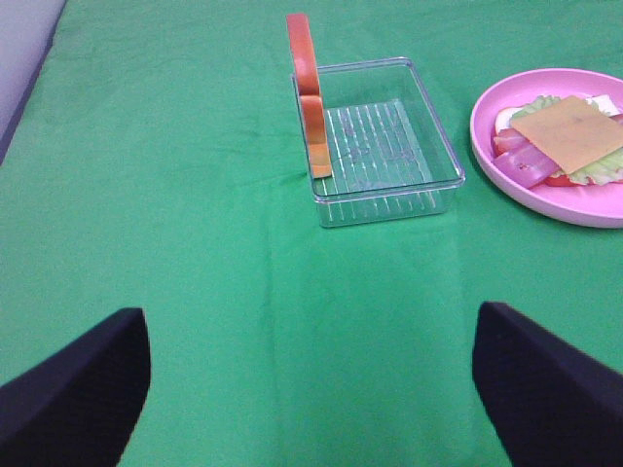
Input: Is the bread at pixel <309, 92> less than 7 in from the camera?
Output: Nope
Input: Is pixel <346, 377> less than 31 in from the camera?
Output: Yep
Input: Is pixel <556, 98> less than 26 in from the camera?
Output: Yep
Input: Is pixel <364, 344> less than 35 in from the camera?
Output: Yep
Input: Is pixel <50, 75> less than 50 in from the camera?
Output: Yep
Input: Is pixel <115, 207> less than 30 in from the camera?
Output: Yep
